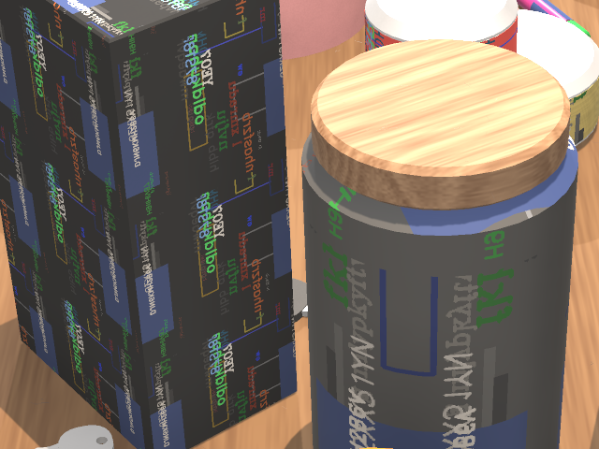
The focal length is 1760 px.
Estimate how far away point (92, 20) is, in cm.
52.8
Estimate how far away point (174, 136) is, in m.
0.550
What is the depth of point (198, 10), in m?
0.534
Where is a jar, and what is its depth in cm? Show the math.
Location: (438, 249)
Edge pixels: (305, 244), (572, 244)
Span in pixels = 572 - 305 = 267 px
True span ~ 8.2 cm
Depth = focal length * true span / span in pixels = 1760 * 8.2 / 267 = 54.1 cm
